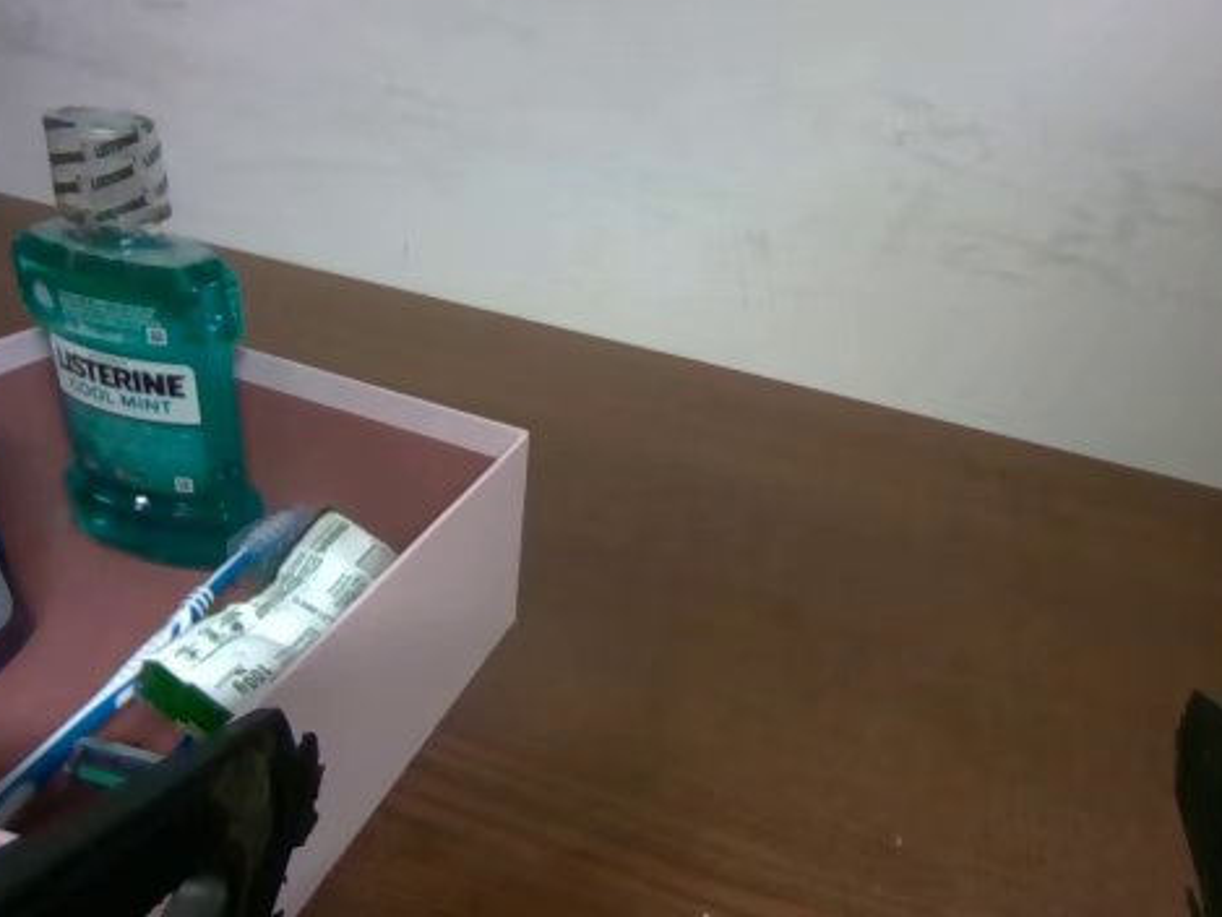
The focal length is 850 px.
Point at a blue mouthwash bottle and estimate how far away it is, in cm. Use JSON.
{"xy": [126, 287], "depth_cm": 28.8}
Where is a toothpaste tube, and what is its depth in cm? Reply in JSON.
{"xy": [207, 673], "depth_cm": 25.9}
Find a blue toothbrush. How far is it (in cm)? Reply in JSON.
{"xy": [272, 537], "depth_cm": 33.5}
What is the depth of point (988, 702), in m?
0.366
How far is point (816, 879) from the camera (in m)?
0.276
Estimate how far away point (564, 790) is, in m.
0.289
